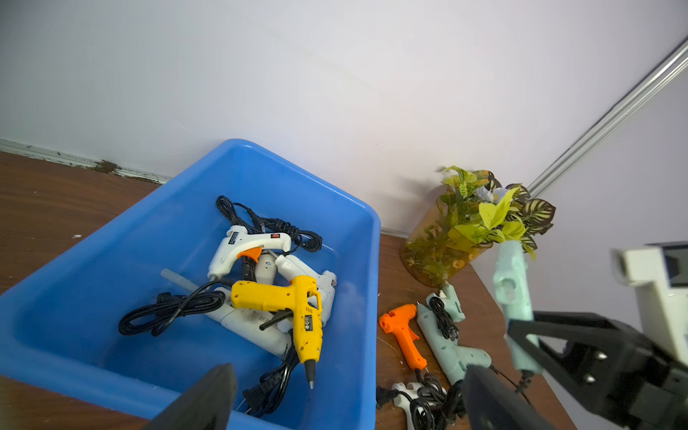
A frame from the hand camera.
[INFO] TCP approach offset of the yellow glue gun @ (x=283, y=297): 18.1 cm
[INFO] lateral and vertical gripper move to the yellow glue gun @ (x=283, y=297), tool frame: 7.9 cm left, 12.4 cm down
